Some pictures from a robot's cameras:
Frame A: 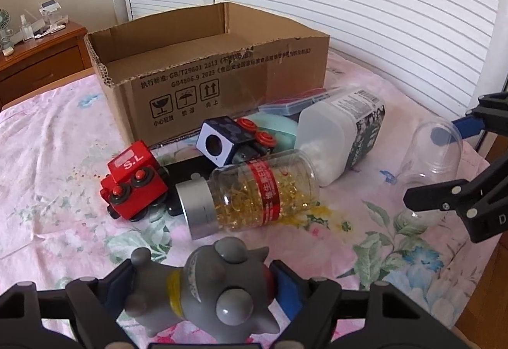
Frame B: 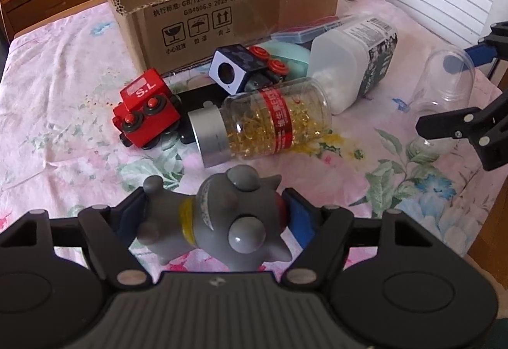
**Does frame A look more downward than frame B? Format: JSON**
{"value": "no"}

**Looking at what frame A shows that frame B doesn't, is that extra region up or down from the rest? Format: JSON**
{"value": "up"}

